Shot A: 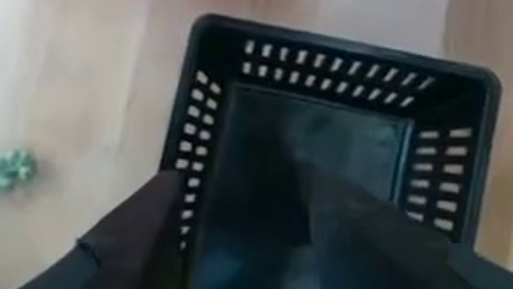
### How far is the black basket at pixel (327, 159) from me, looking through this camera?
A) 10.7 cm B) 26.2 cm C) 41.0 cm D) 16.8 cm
B

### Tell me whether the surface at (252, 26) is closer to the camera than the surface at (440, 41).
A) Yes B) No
A

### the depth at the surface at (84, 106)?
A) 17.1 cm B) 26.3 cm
B

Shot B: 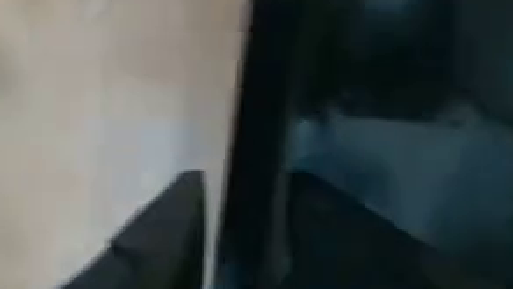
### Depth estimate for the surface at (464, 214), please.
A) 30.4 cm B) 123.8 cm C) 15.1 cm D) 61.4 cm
C

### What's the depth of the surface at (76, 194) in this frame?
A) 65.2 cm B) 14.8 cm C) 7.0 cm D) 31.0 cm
B

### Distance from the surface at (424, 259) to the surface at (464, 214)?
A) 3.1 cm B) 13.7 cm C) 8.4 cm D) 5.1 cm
C

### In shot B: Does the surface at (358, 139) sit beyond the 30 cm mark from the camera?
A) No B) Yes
A

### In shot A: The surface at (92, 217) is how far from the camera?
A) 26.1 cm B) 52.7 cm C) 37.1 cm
A

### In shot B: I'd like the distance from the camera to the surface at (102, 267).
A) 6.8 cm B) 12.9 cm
A

